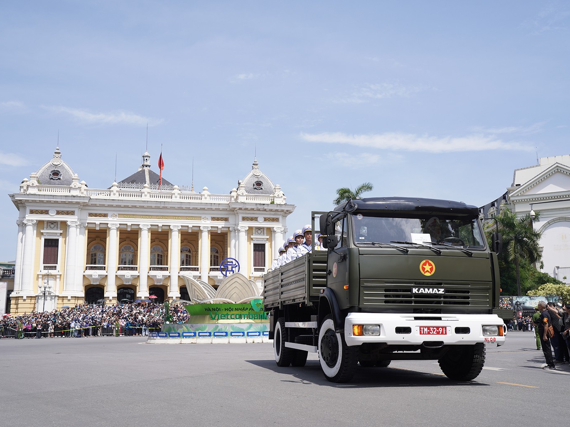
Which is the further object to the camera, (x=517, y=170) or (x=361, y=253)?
(x=517, y=170)

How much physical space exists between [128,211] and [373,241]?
57642 mm

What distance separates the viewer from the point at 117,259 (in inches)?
2558

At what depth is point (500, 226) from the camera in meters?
54.7

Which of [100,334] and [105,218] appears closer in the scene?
[100,334]

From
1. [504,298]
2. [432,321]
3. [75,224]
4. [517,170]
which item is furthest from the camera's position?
[517,170]

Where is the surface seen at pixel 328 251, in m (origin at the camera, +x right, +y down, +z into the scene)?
(0.74, 0.64, 9.81)

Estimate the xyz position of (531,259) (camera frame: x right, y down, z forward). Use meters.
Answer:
(22.94, 4.30, 54.37)

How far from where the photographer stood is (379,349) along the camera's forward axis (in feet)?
29.6

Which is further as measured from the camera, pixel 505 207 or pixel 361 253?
pixel 505 207

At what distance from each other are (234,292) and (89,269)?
3322cm

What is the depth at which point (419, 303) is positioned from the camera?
8.64 m

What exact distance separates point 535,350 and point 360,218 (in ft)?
45.2

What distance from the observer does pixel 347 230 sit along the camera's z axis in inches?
363

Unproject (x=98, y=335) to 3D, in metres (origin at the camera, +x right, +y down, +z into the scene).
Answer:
(-13.59, 8.86, 42.42)

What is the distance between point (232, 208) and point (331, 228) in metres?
56.3

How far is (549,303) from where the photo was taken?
15.2 m

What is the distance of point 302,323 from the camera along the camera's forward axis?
11.1 m

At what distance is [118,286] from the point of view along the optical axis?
65729 mm

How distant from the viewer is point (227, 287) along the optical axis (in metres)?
35.8

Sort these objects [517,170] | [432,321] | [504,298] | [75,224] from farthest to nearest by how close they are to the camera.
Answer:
[517,170], [75,224], [504,298], [432,321]

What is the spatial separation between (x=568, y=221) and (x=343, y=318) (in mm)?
65239

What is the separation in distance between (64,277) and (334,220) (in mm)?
57214
